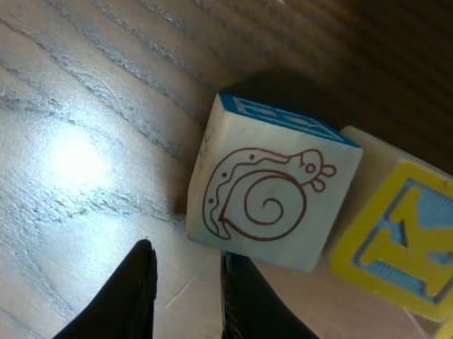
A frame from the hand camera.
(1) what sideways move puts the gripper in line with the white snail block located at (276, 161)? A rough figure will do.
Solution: Right: 2 cm.
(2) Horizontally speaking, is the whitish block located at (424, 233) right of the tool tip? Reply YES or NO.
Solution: YES.
